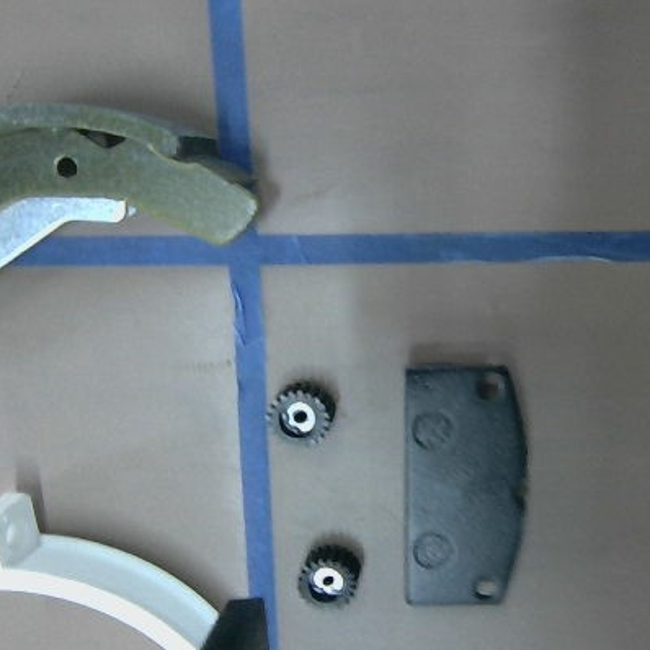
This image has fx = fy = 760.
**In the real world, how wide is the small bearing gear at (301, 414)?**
The small bearing gear at (301, 414): about 2.0 centimetres.

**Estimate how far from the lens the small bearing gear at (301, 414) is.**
The small bearing gear at (301, 414) sits about 25.8 centimetres away.

